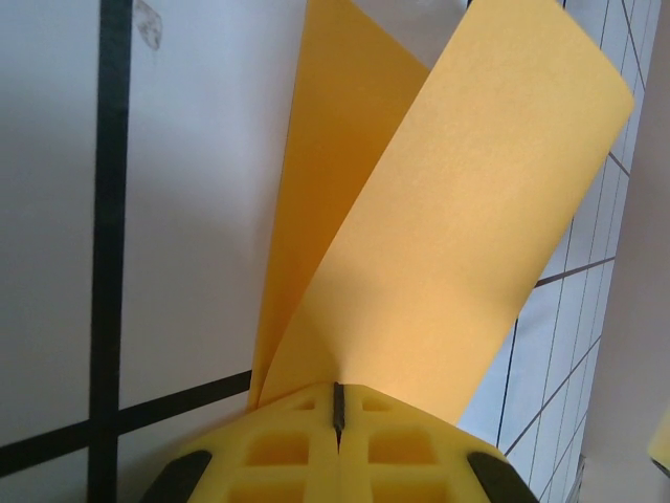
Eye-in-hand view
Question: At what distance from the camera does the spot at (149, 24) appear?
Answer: about 5.5 centimetres

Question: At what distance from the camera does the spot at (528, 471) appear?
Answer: about 29.8 centimetres

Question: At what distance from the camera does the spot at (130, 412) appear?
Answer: about 6.1 centimetres

